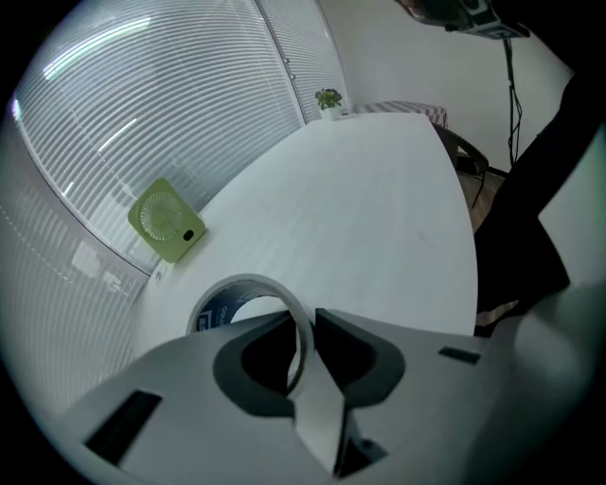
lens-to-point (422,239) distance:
116 millimetres
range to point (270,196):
265 millimetres
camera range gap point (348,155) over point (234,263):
71 millimetres
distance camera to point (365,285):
113 millimetres
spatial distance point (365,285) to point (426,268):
57 millimetres
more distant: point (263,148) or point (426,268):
point (263,148)
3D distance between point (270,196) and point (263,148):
416 millimetres
